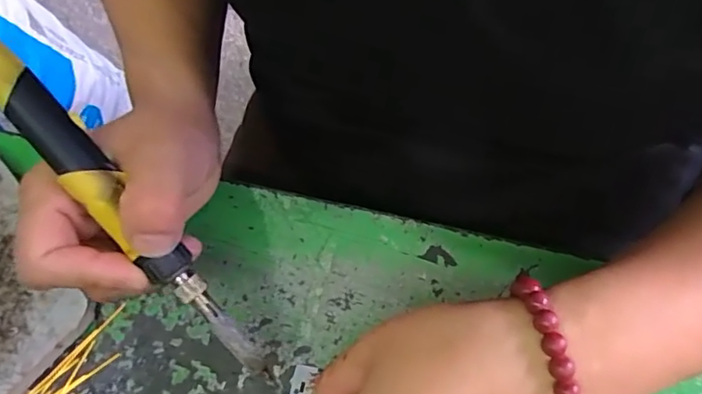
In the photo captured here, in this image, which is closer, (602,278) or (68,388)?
(602,278)

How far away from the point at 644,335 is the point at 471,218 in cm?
15.5

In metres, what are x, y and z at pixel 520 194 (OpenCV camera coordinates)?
(0.103, -0.001, 0.302)

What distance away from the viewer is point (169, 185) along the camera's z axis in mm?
208

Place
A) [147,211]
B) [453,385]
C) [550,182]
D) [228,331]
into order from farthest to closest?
1. [550,182]
2. [228,331]
3. [147,211]
4. [453,385]

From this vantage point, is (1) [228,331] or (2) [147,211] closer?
(2) [147,211]

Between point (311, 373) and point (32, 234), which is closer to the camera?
point (32, 234)

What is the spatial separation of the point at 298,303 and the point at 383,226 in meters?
0.060

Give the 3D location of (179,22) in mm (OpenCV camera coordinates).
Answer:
(-92, -95, 294)

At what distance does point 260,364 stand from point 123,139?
0.113 m

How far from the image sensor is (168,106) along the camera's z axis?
0.251 m

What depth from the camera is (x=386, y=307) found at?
0.259 meters

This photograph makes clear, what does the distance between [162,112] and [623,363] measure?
217 millimetres

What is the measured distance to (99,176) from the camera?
211mm

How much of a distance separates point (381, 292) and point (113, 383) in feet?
0.451

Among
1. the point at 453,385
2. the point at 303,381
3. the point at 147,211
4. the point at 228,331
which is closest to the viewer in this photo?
the point at 453,385

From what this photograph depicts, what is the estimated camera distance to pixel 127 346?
267mm

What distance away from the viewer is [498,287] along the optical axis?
257 mm

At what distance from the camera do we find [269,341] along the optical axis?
0.260m

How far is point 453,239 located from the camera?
0.886 ft

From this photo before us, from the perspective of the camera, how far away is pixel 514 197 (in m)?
0.304

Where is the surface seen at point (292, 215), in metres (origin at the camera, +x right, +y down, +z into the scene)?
(-0.031, 0.011, 0.286)

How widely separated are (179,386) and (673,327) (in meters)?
0.218
